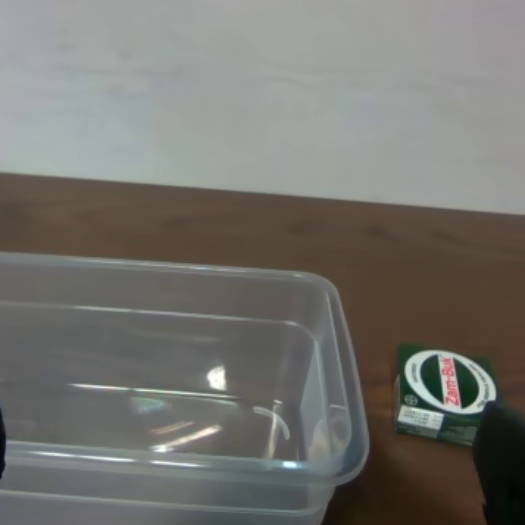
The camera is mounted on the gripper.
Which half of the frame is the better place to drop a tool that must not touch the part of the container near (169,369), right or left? right
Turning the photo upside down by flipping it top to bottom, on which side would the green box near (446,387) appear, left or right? right
